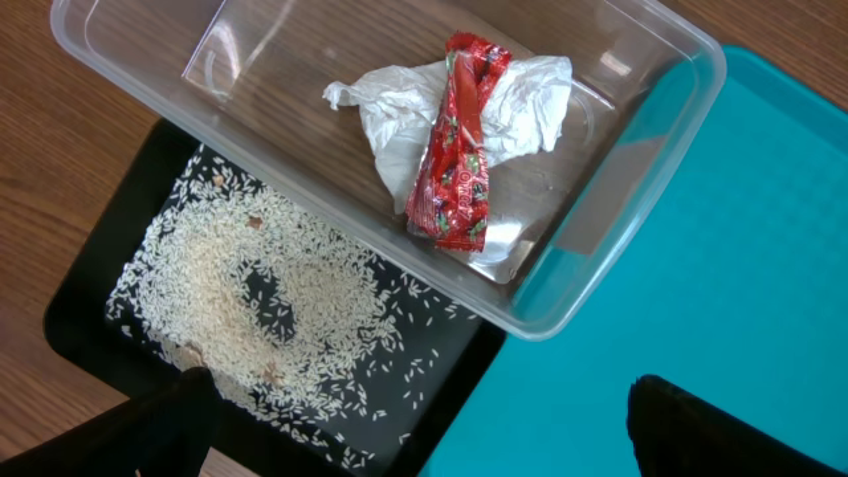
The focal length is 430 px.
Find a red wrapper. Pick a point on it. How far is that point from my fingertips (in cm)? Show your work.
Where the fingertips would meet: at (421, 392), depth ≈ 9.5 cm
Red wrapper: at (448, 198), depth ≈ 26.7 cm
Ahead = object depth - fingertip depth = 26.7 - 9.5 = 17.2 cm
Right of the fingertips ≈ 1.5 cm
Down from the fingertips ≈ -6.0 cm
Distance = sqrt(ahead^2 + right^2 + down^2) = sqrt(17.2^2 + 1.5^2 + (-6.0)^2) = 18.3 cm
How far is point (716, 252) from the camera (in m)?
0.321
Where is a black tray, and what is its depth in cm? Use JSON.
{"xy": [84, 339], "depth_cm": 30.6}
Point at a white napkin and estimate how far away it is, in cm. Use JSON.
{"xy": [395, 94], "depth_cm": 26.0}
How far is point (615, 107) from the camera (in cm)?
31.3
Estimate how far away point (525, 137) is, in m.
0.277
